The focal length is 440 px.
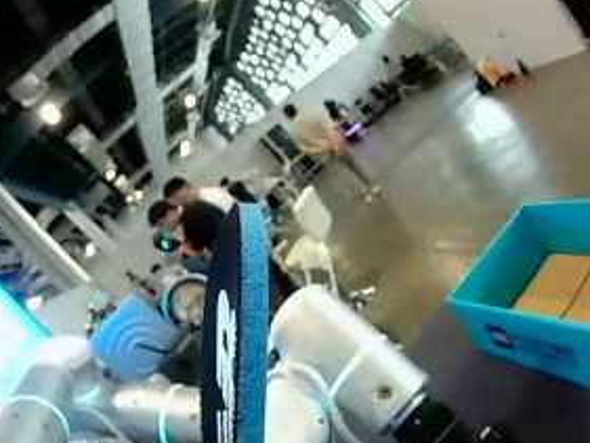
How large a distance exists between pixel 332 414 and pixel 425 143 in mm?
5894

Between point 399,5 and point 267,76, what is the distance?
279.1cm

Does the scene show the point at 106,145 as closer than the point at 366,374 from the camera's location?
No

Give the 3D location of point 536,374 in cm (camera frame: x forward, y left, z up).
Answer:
(65.1, -42.5, -23.5)

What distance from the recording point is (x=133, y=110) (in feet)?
24.547

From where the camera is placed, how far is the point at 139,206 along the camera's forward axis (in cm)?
750.5

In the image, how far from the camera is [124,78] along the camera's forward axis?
7.067 meters

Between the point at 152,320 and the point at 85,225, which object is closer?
the point at 152,320

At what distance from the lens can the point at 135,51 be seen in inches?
244.25

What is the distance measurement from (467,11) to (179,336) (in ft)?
18.291

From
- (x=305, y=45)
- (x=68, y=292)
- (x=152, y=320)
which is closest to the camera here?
(x=152, y=320)

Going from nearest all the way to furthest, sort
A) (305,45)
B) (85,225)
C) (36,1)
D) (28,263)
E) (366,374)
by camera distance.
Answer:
(366,374)
(36,1)
(28,263)
(85,225)
(305,45)

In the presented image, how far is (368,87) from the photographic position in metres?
7.771

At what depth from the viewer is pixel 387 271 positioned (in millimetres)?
3557

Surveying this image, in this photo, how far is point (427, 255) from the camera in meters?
3.269

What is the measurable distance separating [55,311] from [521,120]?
20.341 ft

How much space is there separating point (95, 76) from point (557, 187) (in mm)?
6618

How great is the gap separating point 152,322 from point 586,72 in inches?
194.57

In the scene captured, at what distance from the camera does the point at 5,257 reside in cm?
616.8

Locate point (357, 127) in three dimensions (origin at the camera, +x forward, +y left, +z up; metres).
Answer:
(7.745, -1.120, 1.712)

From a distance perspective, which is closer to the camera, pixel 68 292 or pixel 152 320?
pixel 152 320

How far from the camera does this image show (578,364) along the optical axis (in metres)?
0.537

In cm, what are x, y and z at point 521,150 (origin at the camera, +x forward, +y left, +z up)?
(356.9, -200.0, 74.0)
